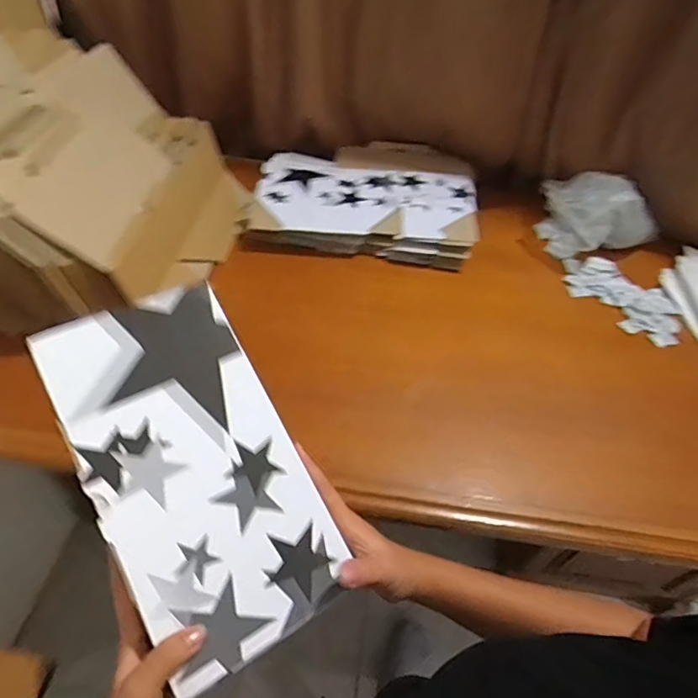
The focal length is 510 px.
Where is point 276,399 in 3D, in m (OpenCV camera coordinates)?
(-0.111, 0.076, 0.769)

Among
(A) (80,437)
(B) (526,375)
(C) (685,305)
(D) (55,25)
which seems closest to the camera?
(A) (80,437)

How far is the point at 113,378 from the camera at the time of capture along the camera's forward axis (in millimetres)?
396

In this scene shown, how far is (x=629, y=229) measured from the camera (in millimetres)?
992

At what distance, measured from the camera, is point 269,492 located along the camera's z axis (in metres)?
0.393

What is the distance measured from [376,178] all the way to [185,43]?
1.527 ft

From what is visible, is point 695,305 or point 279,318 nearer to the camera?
point 279,318

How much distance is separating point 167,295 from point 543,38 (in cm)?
89.8

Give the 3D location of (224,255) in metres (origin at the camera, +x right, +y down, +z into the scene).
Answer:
(-0.236, -0.177, 0.957)

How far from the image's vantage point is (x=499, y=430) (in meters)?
0.762

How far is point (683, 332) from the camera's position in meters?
0.893

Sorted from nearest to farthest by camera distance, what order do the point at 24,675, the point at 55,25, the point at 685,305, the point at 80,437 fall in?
the point at 80,437
the point at 24,675
the point at 685,305
the point at 55,25

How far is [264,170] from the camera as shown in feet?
3.457

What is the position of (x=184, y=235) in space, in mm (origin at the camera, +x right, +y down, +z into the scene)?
(-286, -198, 879)

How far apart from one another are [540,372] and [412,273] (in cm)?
28.8

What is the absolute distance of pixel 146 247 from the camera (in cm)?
79.4

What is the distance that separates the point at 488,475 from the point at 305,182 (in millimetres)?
658

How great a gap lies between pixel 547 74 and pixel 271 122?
571mm

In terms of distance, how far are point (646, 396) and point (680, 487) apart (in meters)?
0.151

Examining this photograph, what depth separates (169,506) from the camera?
1.219 ft

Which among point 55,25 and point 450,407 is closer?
point 450,407

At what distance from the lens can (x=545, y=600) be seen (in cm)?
41.8

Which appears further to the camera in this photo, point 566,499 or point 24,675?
point 566,499
